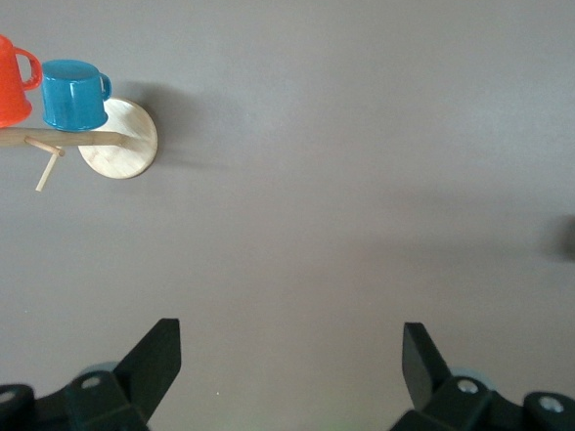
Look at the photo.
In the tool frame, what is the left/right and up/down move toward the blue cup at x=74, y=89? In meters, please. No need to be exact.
It's 0.28m to the left and 0.17m up.
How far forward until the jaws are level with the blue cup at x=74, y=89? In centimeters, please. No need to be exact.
Approx. 30cm.
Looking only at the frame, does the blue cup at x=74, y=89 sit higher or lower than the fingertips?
In the frame, the blue cup at x=74, y=89 appears higher than the fingertips.
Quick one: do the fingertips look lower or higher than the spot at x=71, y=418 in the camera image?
The fingertips are higher in the camera image.
